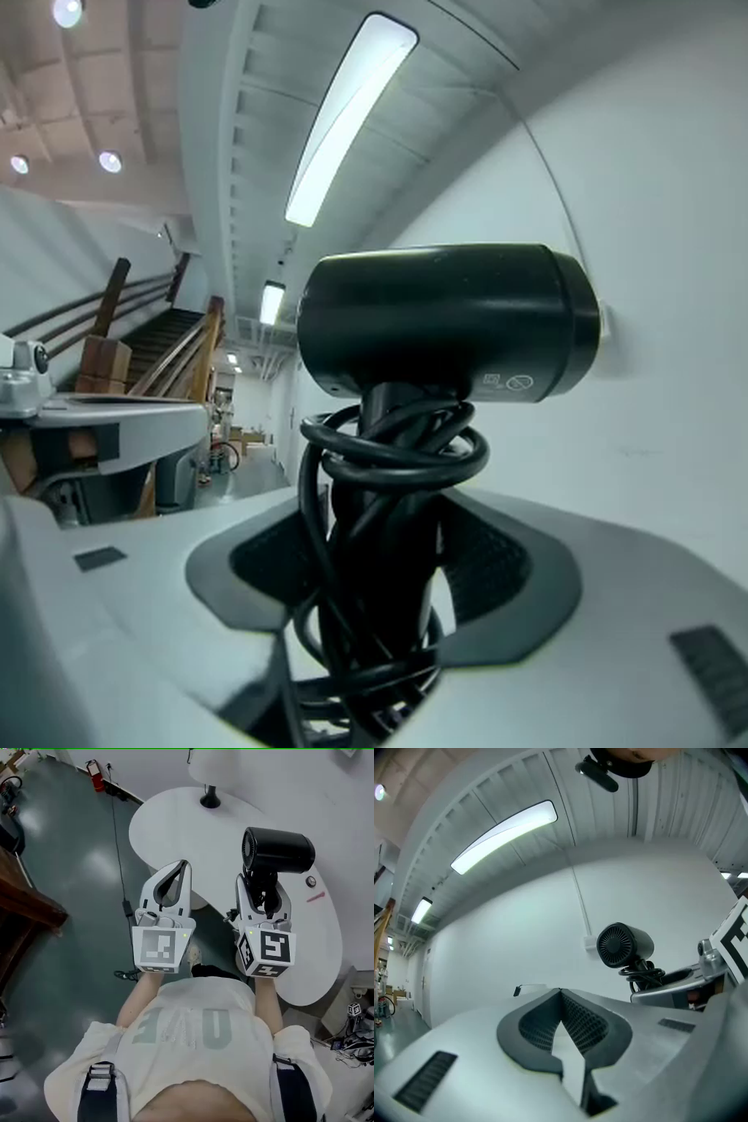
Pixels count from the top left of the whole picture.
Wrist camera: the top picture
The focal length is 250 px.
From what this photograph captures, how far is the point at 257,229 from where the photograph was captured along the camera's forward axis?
5.683 feet

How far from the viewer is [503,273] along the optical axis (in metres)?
0.083

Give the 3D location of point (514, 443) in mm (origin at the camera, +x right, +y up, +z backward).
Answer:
(354, -180, -571)

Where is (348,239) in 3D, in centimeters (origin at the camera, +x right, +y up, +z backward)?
(-20.8, 108.6, -182.2)

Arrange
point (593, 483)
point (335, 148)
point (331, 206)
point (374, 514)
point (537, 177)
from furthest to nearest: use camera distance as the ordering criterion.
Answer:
point (331, 206), point (335, 148), point (537, 177), point (593, 483), point (374, 514)

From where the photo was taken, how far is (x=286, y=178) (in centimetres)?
125.7

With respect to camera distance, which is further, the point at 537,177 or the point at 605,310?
the point at 537,177

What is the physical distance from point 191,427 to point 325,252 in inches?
86.54

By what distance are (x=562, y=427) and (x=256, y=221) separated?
7.324ft

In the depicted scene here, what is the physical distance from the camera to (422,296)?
0.090 metres

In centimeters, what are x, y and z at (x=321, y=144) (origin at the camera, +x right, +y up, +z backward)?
(-23.0, 99.4, -81.5)

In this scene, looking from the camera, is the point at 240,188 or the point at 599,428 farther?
the point at 240,188

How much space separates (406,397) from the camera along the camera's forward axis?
98mm

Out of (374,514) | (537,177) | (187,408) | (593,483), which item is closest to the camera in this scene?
(374,514)

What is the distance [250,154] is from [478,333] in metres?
1.777

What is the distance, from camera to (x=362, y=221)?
160.8cm

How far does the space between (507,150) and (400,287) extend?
37.99 inches

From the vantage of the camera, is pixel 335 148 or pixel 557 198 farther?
pixel 335 148

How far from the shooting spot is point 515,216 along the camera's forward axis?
584 millimetres

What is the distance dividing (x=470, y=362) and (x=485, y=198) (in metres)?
0.899

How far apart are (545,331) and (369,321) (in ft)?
0.222

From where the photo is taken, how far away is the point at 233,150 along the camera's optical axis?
3.345 feet

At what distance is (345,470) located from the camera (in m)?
0.080
